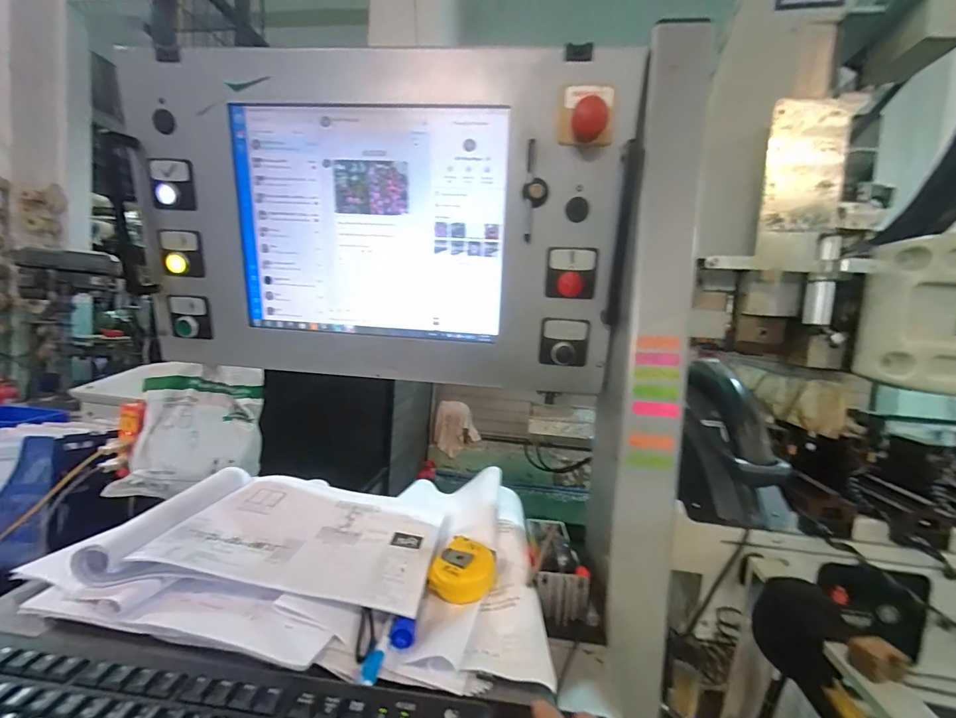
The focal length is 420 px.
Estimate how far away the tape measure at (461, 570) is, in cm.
45.9
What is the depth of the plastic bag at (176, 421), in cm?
77.0
